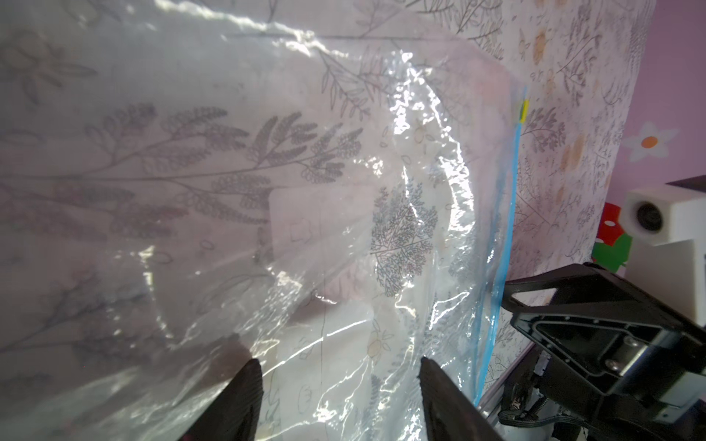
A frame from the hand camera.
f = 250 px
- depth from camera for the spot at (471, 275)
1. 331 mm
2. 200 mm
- 2
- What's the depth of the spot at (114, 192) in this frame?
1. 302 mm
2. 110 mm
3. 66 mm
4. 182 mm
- 3
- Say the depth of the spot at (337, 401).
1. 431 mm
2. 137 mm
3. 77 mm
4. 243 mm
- 2
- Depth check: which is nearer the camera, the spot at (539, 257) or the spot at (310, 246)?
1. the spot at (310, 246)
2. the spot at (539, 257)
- 1
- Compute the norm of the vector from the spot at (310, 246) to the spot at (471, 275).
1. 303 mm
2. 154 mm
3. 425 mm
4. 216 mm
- 2
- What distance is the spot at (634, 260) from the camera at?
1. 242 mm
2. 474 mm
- 2
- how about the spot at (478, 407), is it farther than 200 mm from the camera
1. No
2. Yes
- 2
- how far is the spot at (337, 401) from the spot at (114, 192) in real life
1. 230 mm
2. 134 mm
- 2
